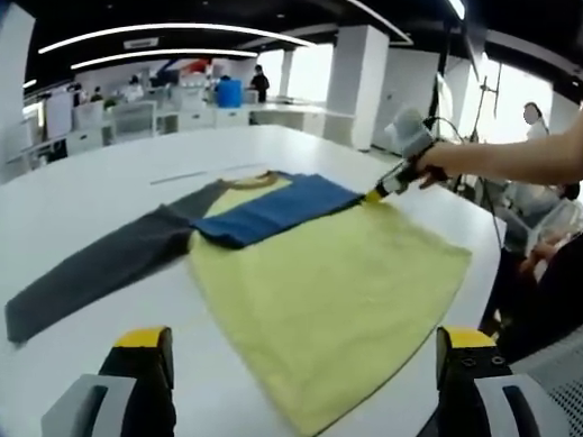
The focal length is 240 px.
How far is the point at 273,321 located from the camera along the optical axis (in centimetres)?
20.1

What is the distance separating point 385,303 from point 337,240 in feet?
0.395

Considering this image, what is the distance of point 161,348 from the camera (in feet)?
0.256

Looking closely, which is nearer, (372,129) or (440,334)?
(440,334)

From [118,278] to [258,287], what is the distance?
0.165 meters

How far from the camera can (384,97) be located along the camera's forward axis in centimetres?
449.0

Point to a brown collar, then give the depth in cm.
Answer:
(265, 179), 49.9 cm

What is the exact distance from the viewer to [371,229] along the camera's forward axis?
0.365 meters

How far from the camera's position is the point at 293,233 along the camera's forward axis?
33.1cm

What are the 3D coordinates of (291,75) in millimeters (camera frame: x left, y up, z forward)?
(45, 3817, 5570)

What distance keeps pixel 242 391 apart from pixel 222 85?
2898 mm

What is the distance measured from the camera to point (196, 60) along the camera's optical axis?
17.004ft

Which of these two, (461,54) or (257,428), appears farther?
(461,54)

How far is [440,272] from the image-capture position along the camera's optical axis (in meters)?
0.281

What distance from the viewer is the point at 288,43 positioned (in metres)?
5.164

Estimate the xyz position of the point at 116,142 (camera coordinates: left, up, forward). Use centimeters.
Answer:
(161.5, 71.5, 167.2)

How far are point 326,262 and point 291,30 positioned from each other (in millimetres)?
6147

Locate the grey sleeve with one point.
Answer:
[92,270]

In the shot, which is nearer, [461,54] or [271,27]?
[461,54]

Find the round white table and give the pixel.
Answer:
(70, 190)
